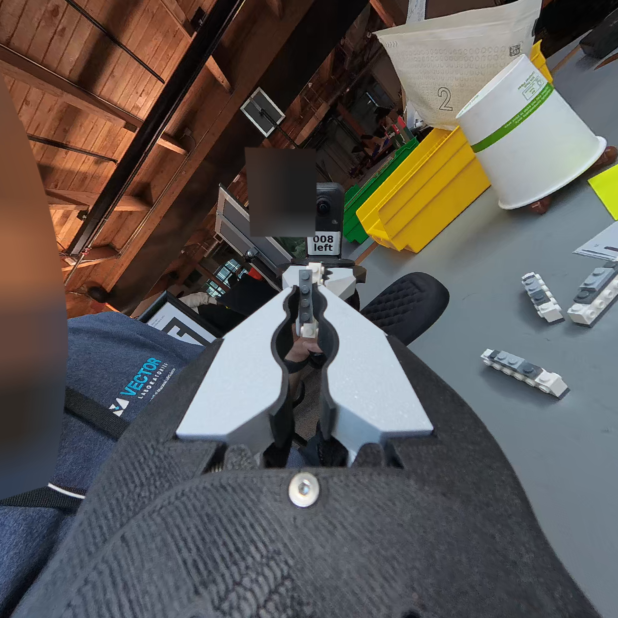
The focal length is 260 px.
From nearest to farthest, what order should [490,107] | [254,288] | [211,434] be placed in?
[211,434] < [490,107] < [254,288]

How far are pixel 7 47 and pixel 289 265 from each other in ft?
11.420

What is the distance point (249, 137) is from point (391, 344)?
547.4 centimetres

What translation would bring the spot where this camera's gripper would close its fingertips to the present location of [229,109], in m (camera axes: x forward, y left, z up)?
(4.191, 1.328, 3.333)

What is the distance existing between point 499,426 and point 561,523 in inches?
2.03

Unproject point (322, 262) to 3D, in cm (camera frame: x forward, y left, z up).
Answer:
(27.3, -1.4, 4.9)

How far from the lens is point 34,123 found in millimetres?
2527

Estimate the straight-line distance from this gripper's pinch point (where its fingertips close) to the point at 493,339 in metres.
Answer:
0.164

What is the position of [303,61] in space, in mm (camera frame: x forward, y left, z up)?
(4140, 90, 3950)

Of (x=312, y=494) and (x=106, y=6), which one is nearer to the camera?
(x=312, y=494)

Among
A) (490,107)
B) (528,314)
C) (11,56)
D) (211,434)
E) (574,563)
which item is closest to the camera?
(211,434)

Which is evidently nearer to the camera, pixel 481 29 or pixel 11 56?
pixel 481 29

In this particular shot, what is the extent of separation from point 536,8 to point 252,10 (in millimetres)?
5356

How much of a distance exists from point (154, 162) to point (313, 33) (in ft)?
10.632

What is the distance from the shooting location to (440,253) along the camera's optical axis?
373mm

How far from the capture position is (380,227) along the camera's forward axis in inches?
23.39

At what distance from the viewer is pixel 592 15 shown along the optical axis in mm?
1455

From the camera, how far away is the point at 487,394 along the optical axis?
0.181 metres

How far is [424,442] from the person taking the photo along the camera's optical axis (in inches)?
2.46

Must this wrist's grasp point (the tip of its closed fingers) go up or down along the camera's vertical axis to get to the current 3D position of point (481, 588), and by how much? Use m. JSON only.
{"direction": "down", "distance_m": 0.055}

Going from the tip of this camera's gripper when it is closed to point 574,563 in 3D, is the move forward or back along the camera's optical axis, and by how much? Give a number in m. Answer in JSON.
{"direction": "back", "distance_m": 0.048}

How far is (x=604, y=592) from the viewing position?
3.78 inches

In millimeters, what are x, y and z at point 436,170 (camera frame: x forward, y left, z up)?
(381, -188, 204)

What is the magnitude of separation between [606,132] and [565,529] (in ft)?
1.261

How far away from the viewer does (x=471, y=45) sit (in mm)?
354

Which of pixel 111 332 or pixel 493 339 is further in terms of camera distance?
pixel 111 332

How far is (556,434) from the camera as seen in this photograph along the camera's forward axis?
0.138 metres
